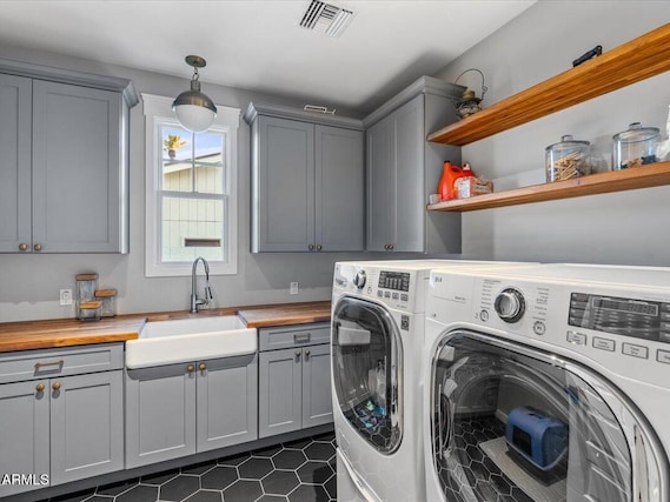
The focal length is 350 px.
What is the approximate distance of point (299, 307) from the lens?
2.90 meters

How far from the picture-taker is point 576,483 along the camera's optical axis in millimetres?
739

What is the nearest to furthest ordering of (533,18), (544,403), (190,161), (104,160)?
1. (544,403)
2. (533,18)
3. (104,160)
4. (190,161)

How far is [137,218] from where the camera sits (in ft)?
8.70

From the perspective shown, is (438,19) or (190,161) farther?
(190,161)

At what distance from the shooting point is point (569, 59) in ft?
5.71

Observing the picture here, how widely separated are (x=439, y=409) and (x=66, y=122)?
2.61 m

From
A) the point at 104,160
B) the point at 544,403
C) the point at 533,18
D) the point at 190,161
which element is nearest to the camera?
the point at 544,403

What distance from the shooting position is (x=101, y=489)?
6.63 ft

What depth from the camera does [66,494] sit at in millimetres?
1959

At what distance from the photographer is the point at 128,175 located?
103 inches

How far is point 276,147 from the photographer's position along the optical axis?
277 centimetres

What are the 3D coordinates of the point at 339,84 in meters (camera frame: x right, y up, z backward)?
(0.04, 1.38, -2.87)

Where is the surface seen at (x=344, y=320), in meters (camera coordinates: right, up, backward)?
(0.05, -0.34, -1.72)

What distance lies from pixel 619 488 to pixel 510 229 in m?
1.62

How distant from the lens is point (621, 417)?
616 millimetres

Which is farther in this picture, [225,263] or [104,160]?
[225,263]

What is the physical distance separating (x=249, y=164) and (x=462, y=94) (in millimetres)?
1753

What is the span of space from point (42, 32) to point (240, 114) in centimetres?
129

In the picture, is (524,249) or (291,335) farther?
(291,335)

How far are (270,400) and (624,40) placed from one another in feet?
8.88

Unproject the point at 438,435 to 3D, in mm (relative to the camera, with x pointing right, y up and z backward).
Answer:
(321, -571, -1069)

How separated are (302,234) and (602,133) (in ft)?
6.60
